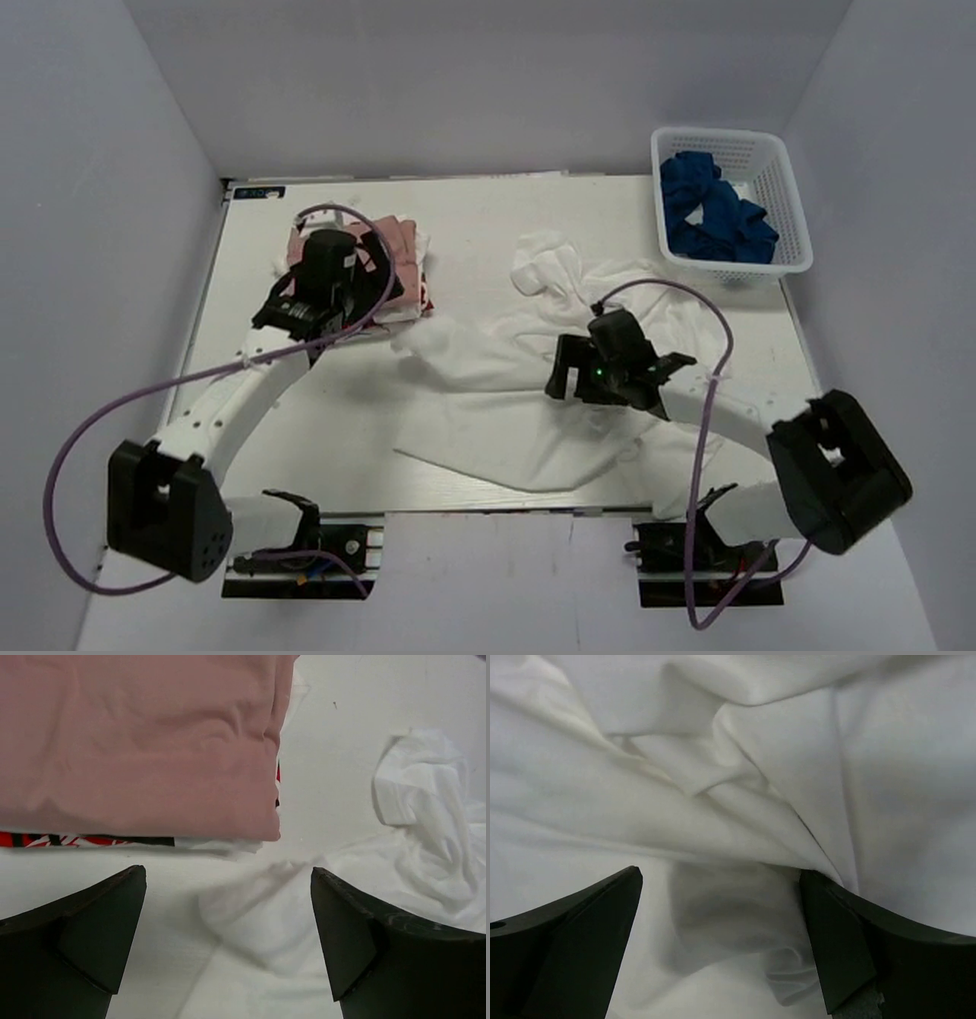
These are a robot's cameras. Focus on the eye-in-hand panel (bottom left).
How far to the left or right of where the gripper is pointing is the printed tee at column 45, row 839?
Options: 14.6 cm left | 14.6 cm right
14.6 cm left

If the gripper were to line up with the pink tee at column 138, row 738, would it shift left or right?
Options: left | right
left

